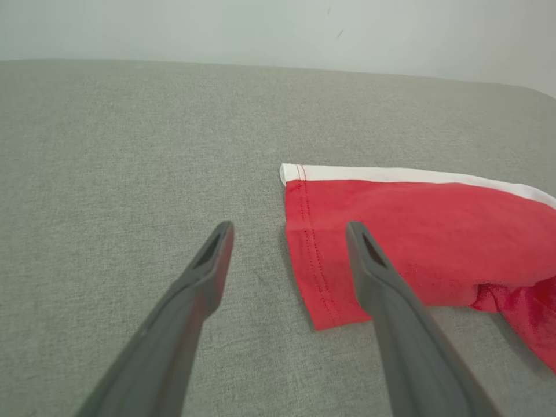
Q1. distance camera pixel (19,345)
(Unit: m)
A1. 0.146

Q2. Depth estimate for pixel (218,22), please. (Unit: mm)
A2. 469

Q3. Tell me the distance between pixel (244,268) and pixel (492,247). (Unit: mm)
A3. 157

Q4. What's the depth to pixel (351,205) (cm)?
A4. 21.3

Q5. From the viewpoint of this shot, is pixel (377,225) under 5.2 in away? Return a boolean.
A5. False

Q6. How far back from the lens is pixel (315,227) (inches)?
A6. 7.8

